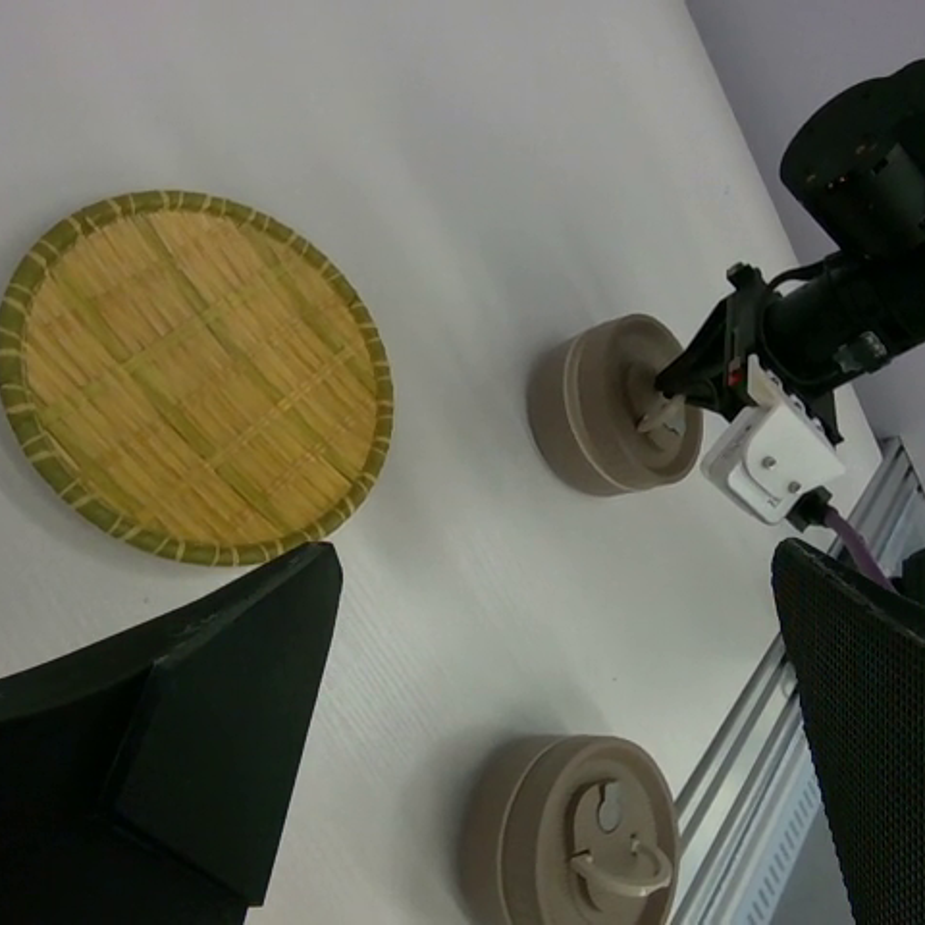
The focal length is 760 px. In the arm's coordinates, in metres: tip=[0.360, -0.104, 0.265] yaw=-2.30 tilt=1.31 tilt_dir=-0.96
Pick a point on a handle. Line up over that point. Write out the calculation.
Handle: pixel (621, 885)
Spot straight below the gripper: (180, 653)
Gap right in the image ≈ 0.208 m
Gap up in the image ≈ -0.104 m
Image right, in the arm's axes = (cos(yaw), sin(yaw)) = (cos(-2.30), sin(-2.30)) = (-0.666, -0.746)
Image up, in the arm's axes = (-sin(yaw), cos(yaw)) = (0.746, -0.666)
Move = gap right * image right + gap up * image up = 0.208 * (-0.666, -0.746) + (-0.104) * (0.746, -0.666) = (-0.216, -0.086) m
Goal = tip + move = (0.360, -0.104) + (-0.216, -0.086) = (0.144, -0.190) m
Length of the move = sqrt((-0.216)^2 + (-0.086)^2) = 0.232 m
Already lined up (within 0.02 m)? 0.232 >= 0.02, so no
